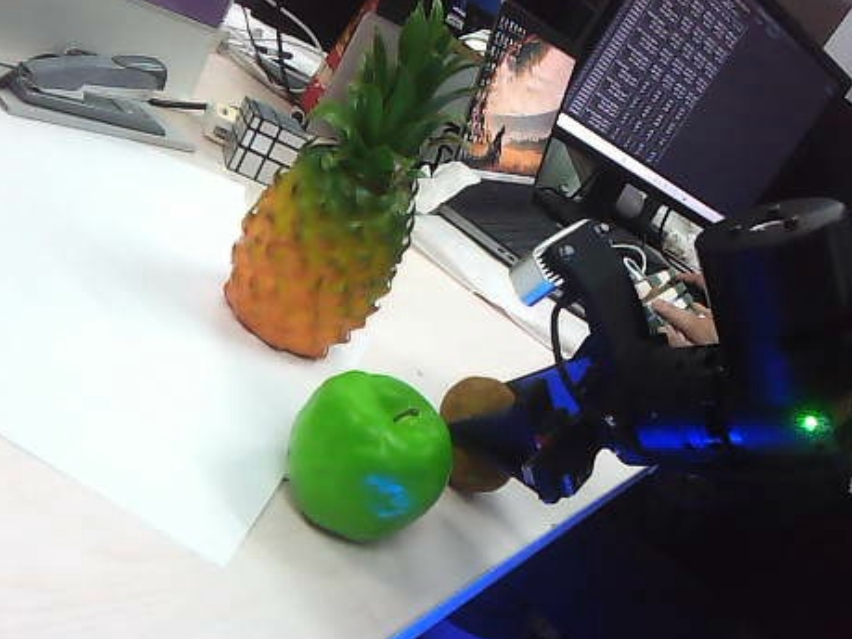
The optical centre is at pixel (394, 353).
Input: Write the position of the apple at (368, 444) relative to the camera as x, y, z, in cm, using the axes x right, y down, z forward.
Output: (-1.2, 4.2, 38.2)
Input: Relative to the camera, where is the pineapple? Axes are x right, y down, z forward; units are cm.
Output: (-3.9, -7.2, 49.7)
